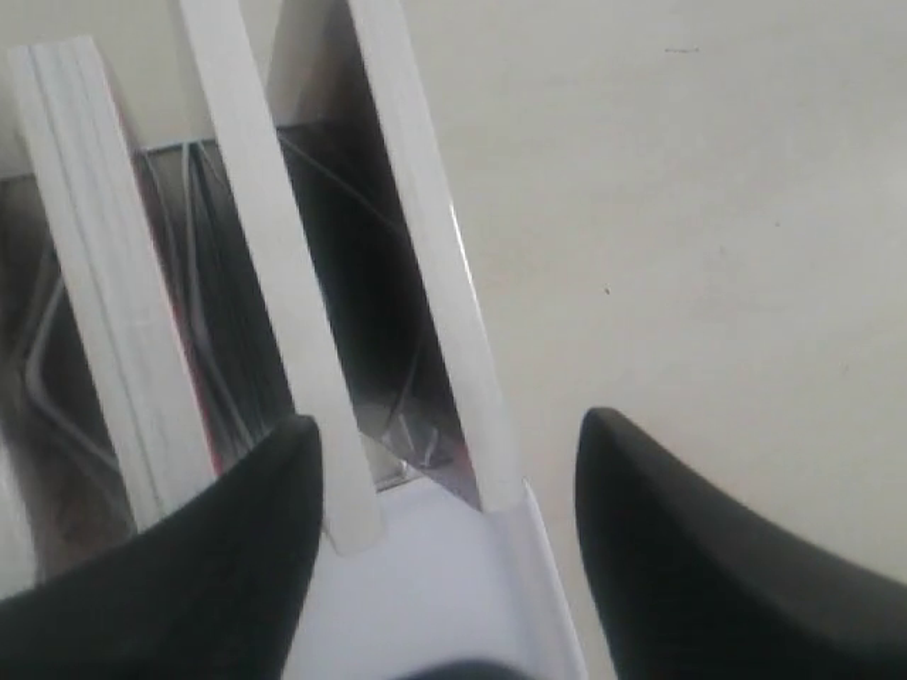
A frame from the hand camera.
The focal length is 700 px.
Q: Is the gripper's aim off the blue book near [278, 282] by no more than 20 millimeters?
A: No.
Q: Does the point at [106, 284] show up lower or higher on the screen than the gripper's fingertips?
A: Higher.
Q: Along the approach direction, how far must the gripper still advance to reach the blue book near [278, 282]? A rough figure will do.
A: Approximately 4 centimeters.
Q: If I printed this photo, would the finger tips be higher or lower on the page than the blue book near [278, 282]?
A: Lower.
